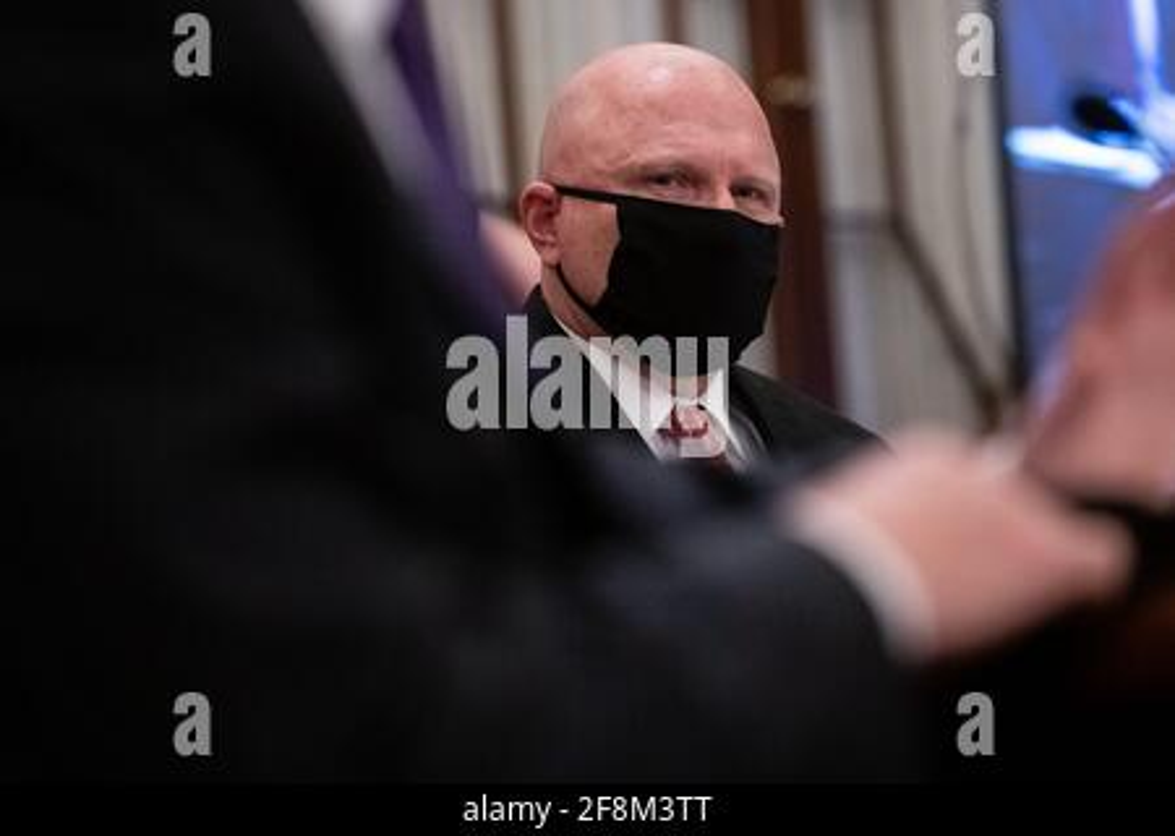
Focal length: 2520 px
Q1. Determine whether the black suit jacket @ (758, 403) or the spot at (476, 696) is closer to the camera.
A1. spot at (476, 696)

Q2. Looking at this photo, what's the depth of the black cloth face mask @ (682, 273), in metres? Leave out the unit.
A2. 1.8

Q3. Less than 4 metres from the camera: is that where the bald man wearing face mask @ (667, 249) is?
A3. yes

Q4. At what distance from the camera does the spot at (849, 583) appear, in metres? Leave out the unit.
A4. 1.0

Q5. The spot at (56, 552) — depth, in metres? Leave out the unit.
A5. 1.0

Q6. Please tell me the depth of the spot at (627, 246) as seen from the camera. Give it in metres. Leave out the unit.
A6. 1.9

